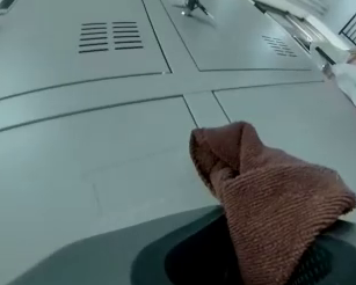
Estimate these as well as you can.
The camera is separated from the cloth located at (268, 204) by 6.9cm.
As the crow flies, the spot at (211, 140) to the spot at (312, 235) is 7.4cm.
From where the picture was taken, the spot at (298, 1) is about 280.9cm away.
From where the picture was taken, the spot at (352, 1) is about 212.7cm away.
